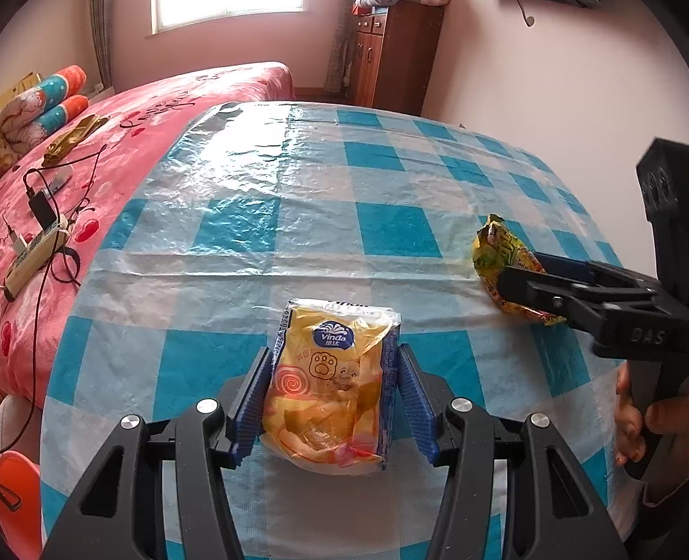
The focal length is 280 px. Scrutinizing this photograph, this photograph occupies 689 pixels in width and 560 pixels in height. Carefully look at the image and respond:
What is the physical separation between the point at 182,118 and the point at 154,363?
693mm

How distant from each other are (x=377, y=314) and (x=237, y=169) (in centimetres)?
18.4

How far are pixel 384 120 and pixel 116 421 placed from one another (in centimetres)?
41.7

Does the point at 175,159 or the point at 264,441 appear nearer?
the point at 264,441

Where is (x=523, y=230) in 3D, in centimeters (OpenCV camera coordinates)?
(17.7, -4.9, 22.9)

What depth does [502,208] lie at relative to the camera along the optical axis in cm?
24.4

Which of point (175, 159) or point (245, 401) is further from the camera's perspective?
point (175, 159)

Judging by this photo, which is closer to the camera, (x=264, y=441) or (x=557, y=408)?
(x=264, y=441)

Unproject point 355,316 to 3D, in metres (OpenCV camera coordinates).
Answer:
(0.005, 0.016, 0.121)

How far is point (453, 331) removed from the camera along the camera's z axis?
150mm

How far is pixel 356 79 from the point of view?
1.67m

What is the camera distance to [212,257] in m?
0.16

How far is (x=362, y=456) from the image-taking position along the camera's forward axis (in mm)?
86

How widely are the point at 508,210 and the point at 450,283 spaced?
0.476 feet

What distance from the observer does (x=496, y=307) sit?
0.543ft

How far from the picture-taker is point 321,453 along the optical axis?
0.09 meters

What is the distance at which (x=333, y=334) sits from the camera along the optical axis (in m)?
0.11

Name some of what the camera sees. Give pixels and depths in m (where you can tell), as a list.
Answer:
- orange stool [18, 492]
- blue-and-white checked table [293, 212]: 0.191 m
- wooden cabinet [388, 46]: 1.054 m
- snack bag [503, 257]: 0.154 m
- yellow Vinda tissue pack [332, 380]: 0.104 m
- pink bed [127, 127]: 0.544 m
